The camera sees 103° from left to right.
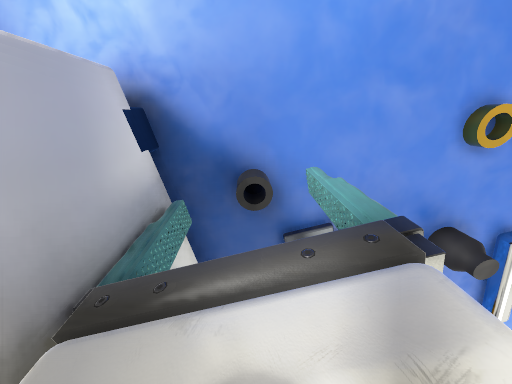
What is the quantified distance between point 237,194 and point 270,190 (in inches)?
1.26

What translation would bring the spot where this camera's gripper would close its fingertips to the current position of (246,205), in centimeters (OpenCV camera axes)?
(-0.1, 1.0, 1.8)

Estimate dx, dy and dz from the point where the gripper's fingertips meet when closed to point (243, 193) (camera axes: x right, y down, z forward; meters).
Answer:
(-0.004, -0.002, 0.019)

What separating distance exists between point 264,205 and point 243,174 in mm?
39

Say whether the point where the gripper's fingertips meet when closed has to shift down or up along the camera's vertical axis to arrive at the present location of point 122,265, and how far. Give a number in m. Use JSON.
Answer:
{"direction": "down", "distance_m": 0.034}

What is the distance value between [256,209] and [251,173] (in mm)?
36

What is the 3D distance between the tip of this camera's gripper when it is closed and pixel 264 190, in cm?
3.2

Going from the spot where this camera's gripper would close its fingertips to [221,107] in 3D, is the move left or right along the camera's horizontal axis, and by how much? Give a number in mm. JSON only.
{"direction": "left", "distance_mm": 25}

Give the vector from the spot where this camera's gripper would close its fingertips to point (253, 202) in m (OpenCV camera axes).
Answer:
(0.006, 0.007, 0.022)

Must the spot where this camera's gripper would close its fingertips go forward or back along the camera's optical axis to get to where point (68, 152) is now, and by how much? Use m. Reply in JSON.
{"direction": "back", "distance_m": 0.082}

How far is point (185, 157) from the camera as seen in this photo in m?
0.211

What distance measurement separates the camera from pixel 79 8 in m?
0.164

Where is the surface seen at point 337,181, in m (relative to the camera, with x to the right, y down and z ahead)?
(0.054, -0.007, 0.137)

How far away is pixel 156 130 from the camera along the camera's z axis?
200 millimetres

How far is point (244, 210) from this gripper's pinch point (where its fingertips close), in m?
0.054

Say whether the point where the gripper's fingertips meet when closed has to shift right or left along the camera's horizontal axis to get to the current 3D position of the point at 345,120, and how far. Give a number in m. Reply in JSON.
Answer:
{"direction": "right", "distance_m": 0.098}

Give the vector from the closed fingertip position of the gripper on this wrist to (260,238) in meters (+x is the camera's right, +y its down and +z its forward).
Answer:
(0.014, 0.053, 0.065)

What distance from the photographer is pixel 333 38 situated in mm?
181

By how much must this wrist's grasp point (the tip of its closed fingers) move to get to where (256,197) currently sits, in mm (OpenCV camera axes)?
(9, 2, 34)

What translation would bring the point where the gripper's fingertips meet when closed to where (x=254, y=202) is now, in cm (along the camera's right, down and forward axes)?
(0.7, 0.7, 2.2)
